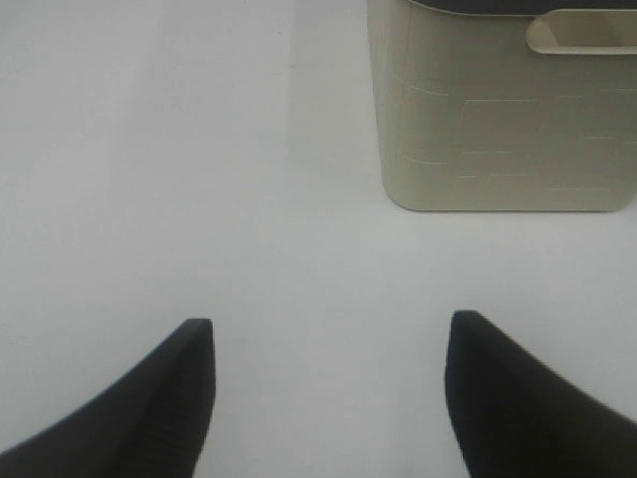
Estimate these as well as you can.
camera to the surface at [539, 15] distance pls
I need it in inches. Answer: 11.8 in
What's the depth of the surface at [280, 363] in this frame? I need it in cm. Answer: 38.1 cm
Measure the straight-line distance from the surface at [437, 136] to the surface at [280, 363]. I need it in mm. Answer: 196 mm
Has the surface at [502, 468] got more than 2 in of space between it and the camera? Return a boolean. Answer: true
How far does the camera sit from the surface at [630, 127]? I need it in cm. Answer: 37.1 cm
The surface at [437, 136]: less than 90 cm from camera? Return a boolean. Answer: true
